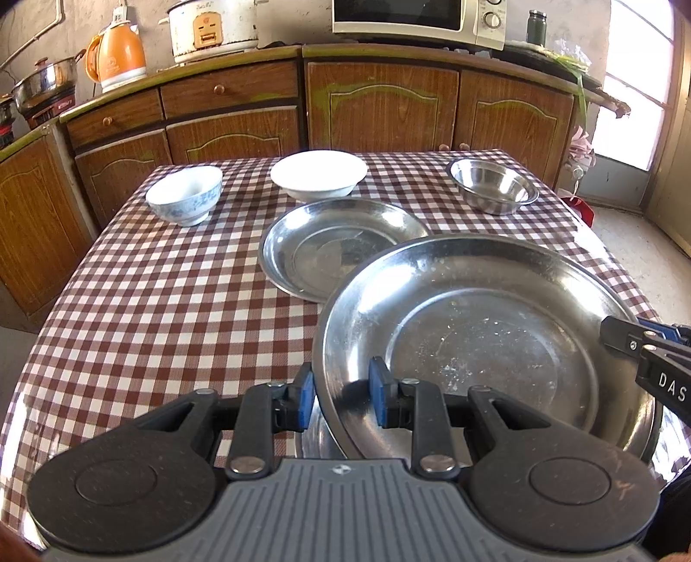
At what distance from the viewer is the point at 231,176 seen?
23.72 inches

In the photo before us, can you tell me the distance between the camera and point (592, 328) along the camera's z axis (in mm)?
173

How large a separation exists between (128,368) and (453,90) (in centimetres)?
87.4

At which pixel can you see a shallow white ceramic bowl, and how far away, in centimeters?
[318,174], 53.1 centimeters

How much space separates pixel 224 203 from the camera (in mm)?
523

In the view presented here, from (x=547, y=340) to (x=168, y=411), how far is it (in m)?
0.217

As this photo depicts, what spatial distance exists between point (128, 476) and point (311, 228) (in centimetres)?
41.8

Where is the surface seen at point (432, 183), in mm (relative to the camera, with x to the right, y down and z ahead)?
(168, -209, 569)

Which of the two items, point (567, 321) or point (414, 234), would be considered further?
point (414, 234)

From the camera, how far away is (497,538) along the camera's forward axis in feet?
0.125

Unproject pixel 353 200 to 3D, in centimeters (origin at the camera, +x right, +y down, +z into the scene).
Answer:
(1.4, -13.8, 46.1)

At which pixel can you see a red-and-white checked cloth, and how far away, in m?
(151, 302), 0.358 m

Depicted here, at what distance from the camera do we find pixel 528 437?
6.4 cm

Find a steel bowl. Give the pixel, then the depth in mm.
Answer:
(495,185), 541 mm

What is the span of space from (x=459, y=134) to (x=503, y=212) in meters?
0.387

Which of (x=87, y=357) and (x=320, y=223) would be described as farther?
(x=320, y=223)

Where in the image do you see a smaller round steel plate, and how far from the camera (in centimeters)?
(340,246), 42.6 centimeters

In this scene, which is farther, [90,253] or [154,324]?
[90,253]

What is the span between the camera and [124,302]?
1.166 feet

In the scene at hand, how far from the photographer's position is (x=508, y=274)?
0.218m

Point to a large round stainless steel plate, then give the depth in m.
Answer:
[483, 346], 0.187 m

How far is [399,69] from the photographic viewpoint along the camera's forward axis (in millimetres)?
633
